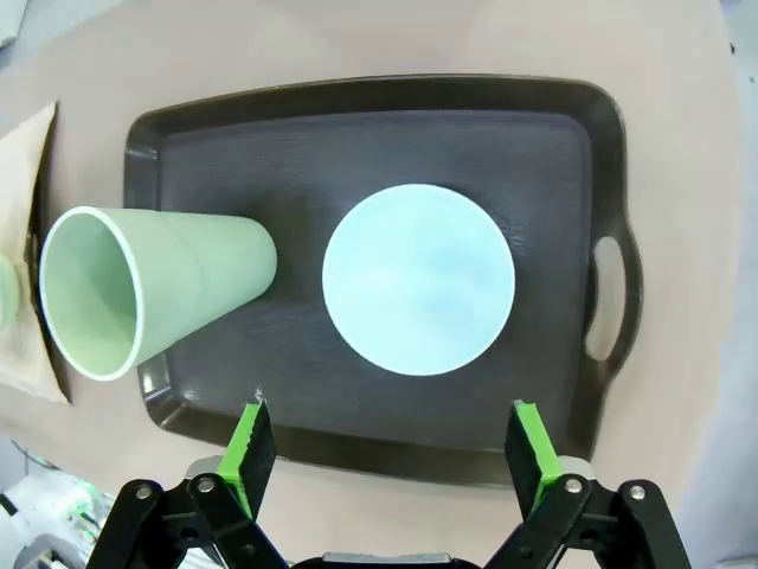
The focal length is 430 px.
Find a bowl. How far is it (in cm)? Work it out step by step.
Position in the image: (418, 279)
Edge pixels: (350, 211), (486, 347)
Size in pixels = √((486 - 350)² + (347 - 211)²) = 192 px
True size ≈ 11.2 cm
Depth = focal length × true size / size in pixels = 430 × 11.2 / 192 = 25.1 cm
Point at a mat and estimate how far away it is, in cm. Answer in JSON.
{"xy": [29, 236], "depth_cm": 36.2}
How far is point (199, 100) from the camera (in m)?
0.29
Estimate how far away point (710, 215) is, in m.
0.25
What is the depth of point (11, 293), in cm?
37.3
